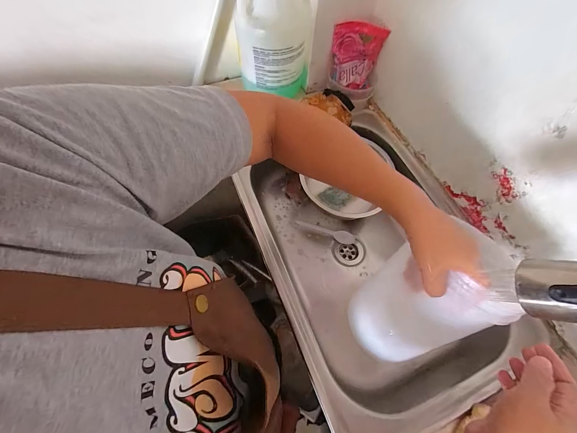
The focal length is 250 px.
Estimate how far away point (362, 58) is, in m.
0.531
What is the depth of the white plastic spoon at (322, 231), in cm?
60.5
